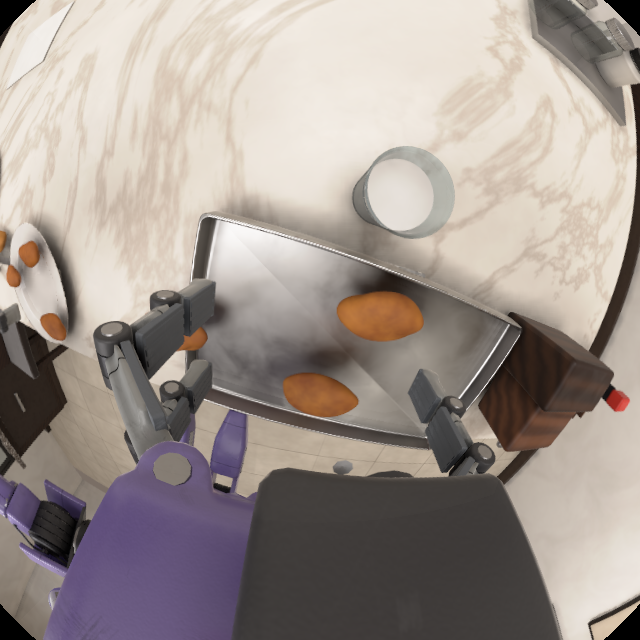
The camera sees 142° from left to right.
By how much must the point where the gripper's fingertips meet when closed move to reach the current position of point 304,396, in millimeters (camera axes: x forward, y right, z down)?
(153, -17, 68)

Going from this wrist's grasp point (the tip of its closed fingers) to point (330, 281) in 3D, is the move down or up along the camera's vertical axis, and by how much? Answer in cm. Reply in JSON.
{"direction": "up", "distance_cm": 7.1}

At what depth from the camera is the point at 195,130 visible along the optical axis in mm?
244

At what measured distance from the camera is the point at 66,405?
5.365ft

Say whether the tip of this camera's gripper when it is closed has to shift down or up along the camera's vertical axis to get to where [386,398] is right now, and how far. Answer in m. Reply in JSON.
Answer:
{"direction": "down", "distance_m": 0.100}

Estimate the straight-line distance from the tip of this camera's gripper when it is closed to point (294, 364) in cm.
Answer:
21.7

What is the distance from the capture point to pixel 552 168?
0.24 m

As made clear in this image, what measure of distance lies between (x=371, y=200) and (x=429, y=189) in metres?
0.06

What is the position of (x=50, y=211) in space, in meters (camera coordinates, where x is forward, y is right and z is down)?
(0.268, -0.522, -0.210)

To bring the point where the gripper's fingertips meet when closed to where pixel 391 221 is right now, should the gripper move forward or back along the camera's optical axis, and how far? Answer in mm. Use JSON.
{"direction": "forward", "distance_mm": 56}

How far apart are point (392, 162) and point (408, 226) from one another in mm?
59

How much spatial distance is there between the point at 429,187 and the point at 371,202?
5.6 centimetres

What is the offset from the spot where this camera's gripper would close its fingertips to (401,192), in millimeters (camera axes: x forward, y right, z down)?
(45, 73, -136)

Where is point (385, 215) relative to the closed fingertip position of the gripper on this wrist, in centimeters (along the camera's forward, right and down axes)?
(5.4, 5.9, -11.6)

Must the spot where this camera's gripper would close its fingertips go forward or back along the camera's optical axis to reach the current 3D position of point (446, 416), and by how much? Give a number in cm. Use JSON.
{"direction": "back", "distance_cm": 3.9}

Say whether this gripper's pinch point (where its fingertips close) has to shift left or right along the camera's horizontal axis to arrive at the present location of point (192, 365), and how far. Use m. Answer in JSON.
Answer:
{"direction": "left", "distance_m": 0.076}

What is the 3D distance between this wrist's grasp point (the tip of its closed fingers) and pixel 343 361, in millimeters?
211

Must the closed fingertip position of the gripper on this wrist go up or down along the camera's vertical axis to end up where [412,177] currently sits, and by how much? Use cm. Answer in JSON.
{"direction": "up", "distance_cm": 14.9}

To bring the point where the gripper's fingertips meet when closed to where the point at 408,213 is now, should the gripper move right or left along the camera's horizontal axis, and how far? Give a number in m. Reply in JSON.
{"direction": "right", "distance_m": 0.080}

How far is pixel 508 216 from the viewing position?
27.9 centimetres
